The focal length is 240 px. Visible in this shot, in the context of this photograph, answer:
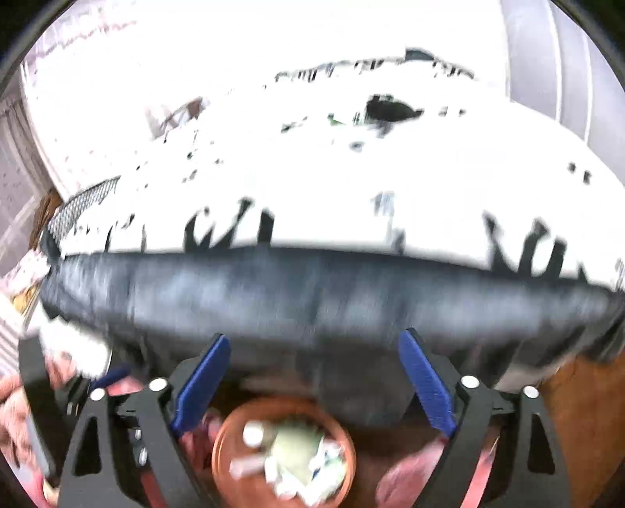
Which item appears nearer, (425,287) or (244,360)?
(425,287)

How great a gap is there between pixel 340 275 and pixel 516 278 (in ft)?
0.42

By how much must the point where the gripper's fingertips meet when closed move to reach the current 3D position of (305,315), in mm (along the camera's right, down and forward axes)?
(-8, -7, 29)

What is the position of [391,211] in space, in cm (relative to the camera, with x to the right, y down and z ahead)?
(5.6, -4.3, 16.4)

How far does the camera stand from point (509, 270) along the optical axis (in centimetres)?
12.7

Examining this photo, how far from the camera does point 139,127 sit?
1.42 m

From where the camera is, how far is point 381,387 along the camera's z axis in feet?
0.66

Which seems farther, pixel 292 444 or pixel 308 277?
pixel 292 444

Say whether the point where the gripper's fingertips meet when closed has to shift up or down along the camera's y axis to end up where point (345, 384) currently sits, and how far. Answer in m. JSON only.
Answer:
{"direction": "down", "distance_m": 0.068}

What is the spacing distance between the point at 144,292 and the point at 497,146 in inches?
17.17

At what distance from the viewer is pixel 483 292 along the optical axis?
0.13m

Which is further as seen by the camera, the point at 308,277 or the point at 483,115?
the point at 483,115

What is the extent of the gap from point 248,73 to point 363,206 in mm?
2254

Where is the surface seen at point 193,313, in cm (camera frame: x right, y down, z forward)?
(-10.9, 3.8, 19.4)

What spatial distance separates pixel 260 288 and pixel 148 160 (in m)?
0.74

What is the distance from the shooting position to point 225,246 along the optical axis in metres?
0.19

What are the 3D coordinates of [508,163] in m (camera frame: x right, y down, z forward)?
(0.202, -0.113, 0.171)

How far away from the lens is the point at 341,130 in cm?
29.9

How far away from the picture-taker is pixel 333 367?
0.622 ft

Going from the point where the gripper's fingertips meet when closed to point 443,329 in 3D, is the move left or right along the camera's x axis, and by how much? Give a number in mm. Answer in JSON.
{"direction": "right", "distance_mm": 81}

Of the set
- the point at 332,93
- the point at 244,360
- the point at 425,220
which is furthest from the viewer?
the point at 332,93

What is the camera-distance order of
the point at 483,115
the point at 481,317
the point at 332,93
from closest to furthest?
the point at 481,317, the point at 483,115, the point at 332,93

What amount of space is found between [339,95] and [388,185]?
1.533 ft

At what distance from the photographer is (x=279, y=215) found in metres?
0.20

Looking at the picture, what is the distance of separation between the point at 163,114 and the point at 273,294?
2.83m

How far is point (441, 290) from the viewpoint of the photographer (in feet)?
0.45

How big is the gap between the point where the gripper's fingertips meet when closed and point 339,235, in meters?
0.07
